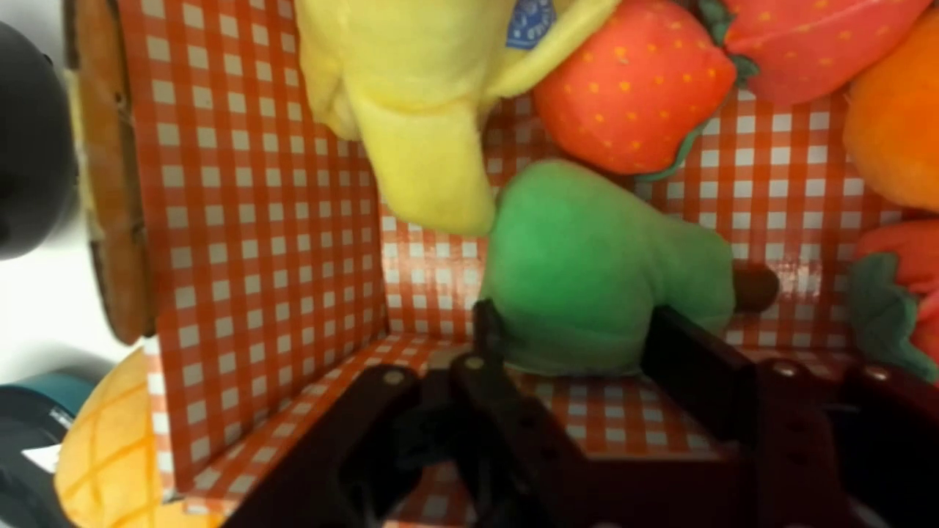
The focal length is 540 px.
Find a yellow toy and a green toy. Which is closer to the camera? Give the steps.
Yellow toy: pixel (408, 64), depth ~ 12.6 cm
Green toy: pixel (595, 259), depth ~ 15.1 cm
Depths: 12.6 < 15.1
Closer to the camera: yellow toy
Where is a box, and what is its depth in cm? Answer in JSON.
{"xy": [288, 290], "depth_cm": 17.3}
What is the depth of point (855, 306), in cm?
16.9
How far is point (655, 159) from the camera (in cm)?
16.4
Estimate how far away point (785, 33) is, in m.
0.14
